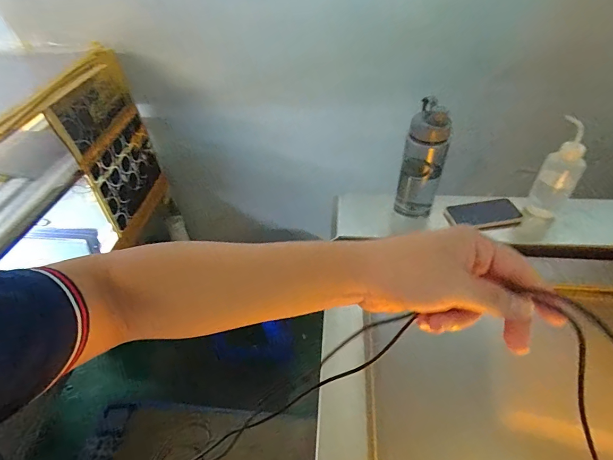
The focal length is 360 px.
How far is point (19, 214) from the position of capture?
3.058 feet

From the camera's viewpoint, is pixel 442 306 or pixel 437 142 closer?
pixel 442 306

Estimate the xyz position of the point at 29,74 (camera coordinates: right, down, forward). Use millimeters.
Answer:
(-771, -434, 992)

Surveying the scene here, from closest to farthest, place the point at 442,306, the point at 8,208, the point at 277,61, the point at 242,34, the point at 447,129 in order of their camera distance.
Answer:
the point at 442,306 < the point at 447,129 < the point at 8,208 < the point at 242,34 < the point at 277,61

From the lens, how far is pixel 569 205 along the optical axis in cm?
84.7

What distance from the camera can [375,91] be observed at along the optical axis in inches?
61.15

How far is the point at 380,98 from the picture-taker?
156.6 centimetres

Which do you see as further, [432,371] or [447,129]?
[432,371]

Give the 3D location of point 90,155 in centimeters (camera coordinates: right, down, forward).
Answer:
(-63.4, -21.9, 104.6)

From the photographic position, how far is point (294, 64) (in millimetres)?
1395

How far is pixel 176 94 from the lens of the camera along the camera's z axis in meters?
1.373

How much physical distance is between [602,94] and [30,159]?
5.971ft

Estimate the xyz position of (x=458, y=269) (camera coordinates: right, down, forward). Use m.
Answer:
(0.107, 0.028, 0.252)

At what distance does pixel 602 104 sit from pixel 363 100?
84.8cm

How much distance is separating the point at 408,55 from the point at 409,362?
118.9cm

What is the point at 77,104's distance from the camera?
99.3cm

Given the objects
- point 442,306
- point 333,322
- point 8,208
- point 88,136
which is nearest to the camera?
point 442,306

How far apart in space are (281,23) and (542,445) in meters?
1.345

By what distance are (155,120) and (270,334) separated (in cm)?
111.6

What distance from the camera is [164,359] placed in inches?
26.35

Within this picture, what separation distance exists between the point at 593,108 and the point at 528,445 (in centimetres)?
114.9

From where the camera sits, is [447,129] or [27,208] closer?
[447,129]

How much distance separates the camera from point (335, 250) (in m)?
0.276
